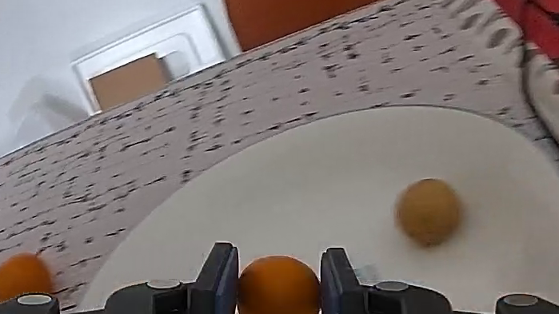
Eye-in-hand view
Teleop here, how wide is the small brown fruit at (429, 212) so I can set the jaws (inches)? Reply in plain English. The real width of the small brown fruit at (429, 212) is roughly 1.1 inches.
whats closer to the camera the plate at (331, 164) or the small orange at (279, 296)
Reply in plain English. Between the plate at (331, 164) and the small orange at (279, 296), the one that comes first in depth is the small orange.
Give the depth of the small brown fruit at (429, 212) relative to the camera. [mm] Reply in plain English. Relative to the camera, the small brown fruit at (429, 212) sits at a depth of 232 millimetres.
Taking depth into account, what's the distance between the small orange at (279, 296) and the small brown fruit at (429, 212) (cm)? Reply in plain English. Measured in 3D, the distance from the small orange at (279, 296) to the small brown fruit at (429, 212) is 12.5 centimetres.
